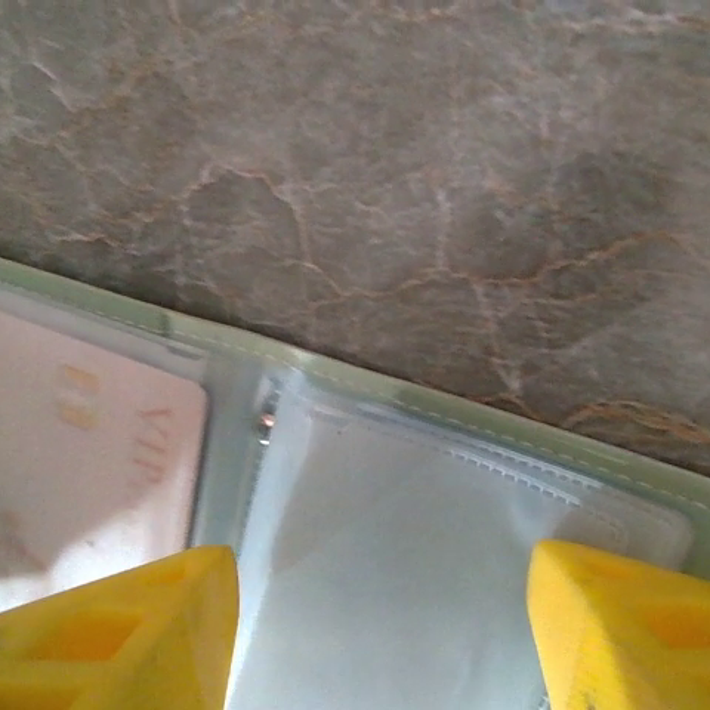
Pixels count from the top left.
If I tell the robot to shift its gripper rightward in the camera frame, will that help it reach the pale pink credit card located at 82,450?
No.
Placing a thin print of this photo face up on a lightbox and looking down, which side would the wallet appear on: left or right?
Left.
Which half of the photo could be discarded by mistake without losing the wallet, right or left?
Right.
